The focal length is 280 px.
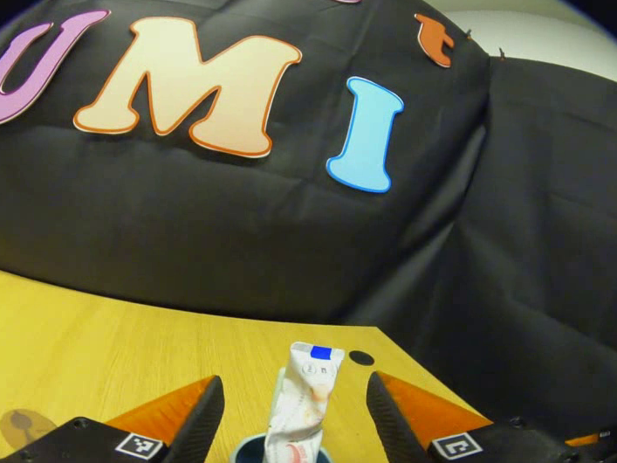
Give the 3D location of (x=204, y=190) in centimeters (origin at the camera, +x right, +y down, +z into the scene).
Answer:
(-18.1, -8.6, 46.4)

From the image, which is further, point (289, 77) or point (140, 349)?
point (289, 77)

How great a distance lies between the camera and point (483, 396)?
1.808 feet

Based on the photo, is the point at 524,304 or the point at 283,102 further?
the point at 524,304

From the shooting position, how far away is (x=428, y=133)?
0.649m

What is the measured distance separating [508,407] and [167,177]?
1.043 m

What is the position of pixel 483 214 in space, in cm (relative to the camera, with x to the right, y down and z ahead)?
(52.2, -7.1, 72.1)

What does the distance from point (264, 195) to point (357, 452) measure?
506mm

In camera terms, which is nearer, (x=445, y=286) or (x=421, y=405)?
(x=421, y=405)

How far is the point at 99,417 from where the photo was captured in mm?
172

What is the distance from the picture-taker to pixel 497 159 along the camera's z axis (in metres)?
0.699

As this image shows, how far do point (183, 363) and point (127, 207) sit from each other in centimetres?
31.2

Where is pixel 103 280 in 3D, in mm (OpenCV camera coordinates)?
(-400, 98, 430)

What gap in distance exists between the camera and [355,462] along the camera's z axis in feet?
0.762

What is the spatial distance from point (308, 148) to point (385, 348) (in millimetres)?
524

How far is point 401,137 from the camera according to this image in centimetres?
61.6

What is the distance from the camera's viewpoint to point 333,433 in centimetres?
28.8

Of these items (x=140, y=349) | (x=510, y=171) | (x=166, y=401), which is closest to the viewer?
(x=166, y=401)

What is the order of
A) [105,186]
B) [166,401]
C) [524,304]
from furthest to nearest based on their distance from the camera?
[524,304] > [105,186] > [166,401]

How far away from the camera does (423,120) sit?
2.074 ft

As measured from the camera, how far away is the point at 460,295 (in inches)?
28.19

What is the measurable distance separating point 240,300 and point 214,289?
0.066 m

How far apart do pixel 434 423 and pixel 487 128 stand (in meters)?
0.987
